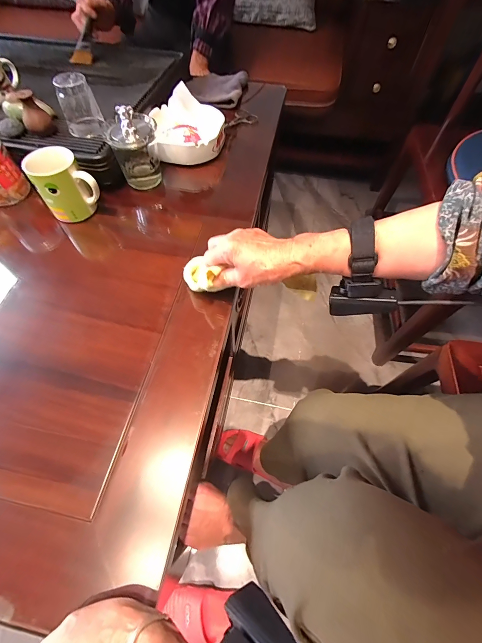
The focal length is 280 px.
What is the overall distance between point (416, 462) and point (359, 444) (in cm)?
6.1

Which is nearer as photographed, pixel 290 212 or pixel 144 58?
pixel 144 58

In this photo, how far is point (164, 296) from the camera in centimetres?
41.9

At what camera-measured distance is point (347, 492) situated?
0.202 metres

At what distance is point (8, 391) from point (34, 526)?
159mm

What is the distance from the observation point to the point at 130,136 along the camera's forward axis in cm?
47.3

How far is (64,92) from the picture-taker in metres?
0.475

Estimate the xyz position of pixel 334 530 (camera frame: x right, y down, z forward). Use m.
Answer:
(0.059, 0.131, 0.178)

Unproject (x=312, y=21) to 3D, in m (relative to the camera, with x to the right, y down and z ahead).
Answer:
(0.301, -1.268, 1.196)

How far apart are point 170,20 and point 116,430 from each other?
1.341m

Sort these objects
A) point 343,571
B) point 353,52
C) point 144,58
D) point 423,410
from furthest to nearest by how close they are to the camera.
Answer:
point 353,52
point 144,58
point 423,410
point 343,571

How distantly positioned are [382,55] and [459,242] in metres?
1.472

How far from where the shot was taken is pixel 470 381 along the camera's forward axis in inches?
17.45

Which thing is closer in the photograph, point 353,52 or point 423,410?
point 423,410

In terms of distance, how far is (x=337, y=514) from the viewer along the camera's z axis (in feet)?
0.609

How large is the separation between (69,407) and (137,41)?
1309 mm

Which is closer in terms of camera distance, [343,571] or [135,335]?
[343,571]

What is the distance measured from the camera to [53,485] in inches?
11.88

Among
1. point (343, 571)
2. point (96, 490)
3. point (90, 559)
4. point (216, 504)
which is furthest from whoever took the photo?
point (216, 504)

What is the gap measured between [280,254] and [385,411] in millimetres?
229

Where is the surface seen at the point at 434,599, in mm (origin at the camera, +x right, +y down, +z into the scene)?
(110, 158, 161)

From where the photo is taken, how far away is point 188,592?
61.8 cm

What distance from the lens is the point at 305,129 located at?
1.169m
